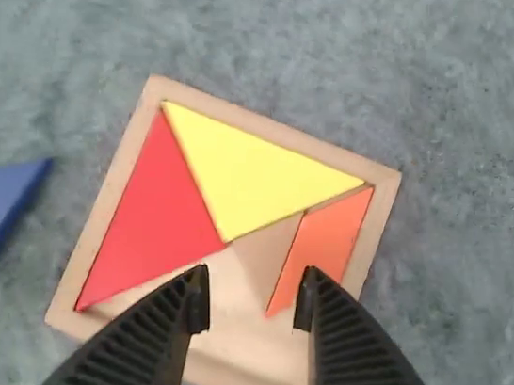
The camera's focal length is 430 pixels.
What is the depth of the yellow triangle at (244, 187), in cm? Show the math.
True size ≈ 4.9 cm
Edges: (223, 241), (264, 140)
Apparent size = √((264 − 223)² + (241 − 140)²) = 109 px
Depth = focal length × true size / apparent size = 430 × 4.9 / 109 = 19.3 cm
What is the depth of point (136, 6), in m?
0.204
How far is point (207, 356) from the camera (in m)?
0.189
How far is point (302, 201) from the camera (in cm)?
19.0
